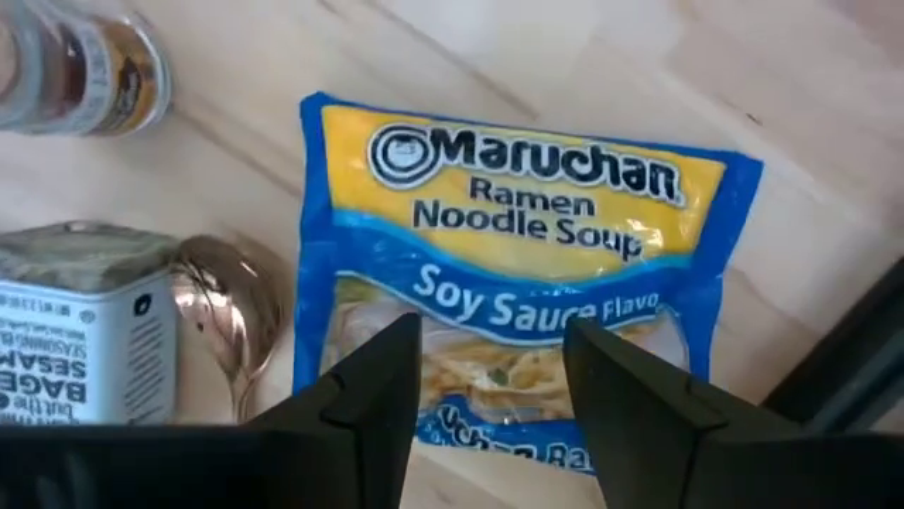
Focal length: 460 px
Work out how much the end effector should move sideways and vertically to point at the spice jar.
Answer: The lateral and vertical move bringing the gripper in line with the spice jar is 11.3 cm to the left and 6.1 cm up.
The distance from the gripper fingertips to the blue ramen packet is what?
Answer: Straight-line range from the fingertips to the blue ramen packet: 2.5 cm.
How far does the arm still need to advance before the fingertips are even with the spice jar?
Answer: The gripper's remaining advance to be level with the spice jar is 4.0 cm.
